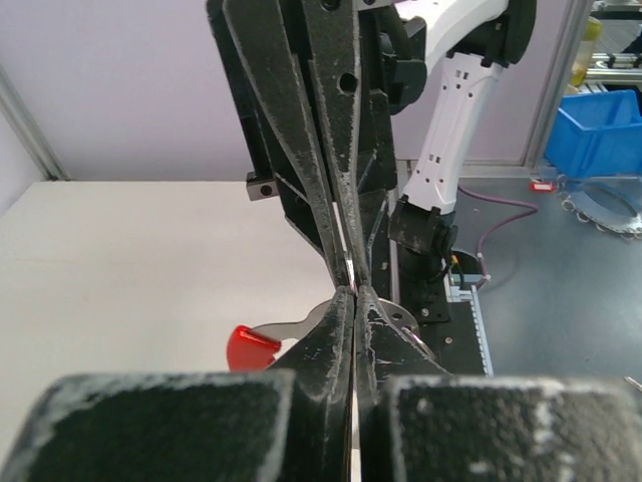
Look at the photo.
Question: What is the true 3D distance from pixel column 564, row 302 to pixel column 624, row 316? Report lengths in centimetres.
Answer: 8.5 centimetres

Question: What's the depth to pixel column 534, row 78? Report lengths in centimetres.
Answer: 74.9 centimetres

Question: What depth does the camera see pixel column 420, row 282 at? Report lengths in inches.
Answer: 25.6 inches

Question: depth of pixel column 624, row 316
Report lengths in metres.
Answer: 0.589 metres

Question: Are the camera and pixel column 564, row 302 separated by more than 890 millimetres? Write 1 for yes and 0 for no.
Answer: 0

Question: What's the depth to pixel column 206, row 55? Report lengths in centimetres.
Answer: 78.4 centimetres

